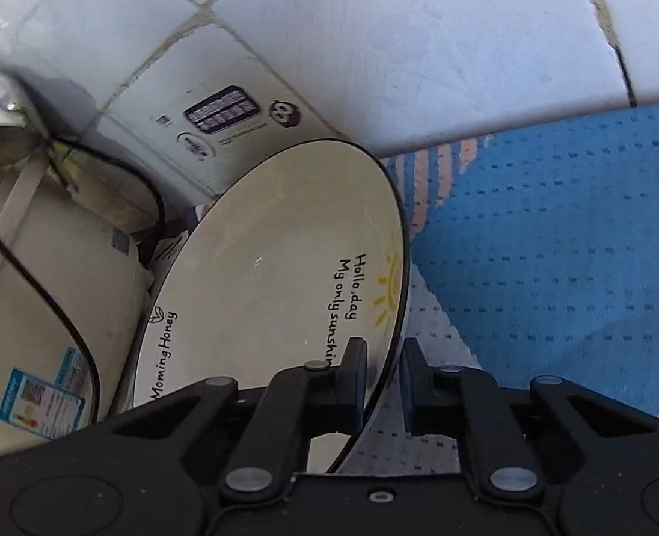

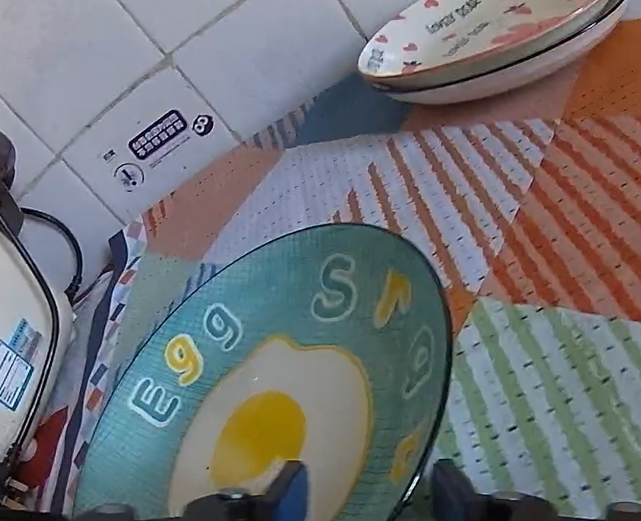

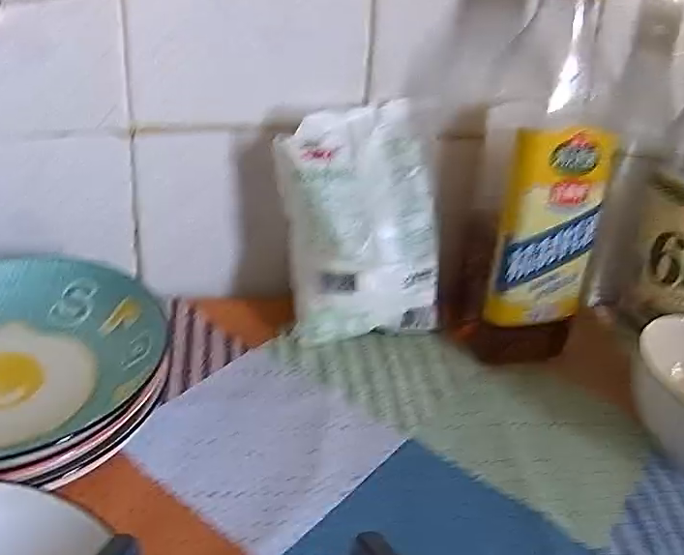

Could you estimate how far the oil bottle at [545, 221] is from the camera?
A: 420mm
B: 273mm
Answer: A
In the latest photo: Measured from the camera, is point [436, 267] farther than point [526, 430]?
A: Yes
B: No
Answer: A
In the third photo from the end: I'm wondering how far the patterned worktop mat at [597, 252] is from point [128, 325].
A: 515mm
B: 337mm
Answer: B
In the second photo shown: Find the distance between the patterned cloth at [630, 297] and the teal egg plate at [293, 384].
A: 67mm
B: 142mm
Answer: B
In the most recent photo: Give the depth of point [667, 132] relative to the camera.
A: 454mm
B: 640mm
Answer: A
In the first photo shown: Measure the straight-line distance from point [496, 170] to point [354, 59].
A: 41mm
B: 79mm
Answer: B
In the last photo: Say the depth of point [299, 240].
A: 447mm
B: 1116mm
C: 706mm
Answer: A
